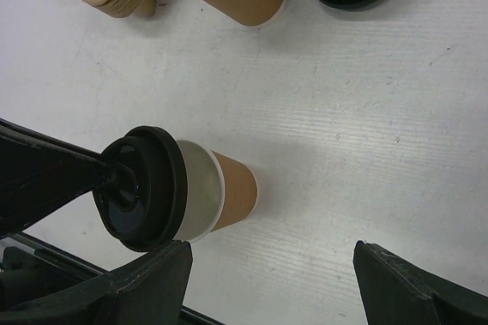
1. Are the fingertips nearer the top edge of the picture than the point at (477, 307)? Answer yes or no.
Yes.
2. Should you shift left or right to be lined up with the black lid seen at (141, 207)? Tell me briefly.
Left, no doubt.
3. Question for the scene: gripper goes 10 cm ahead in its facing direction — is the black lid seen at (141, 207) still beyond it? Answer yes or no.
no
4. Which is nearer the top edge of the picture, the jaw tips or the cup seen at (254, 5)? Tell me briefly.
The cup seen at (254, 5) is nearer the top of the picture than the jaw tips.
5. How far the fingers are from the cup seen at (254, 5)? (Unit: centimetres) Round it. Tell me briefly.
Estimated at 24 cm.
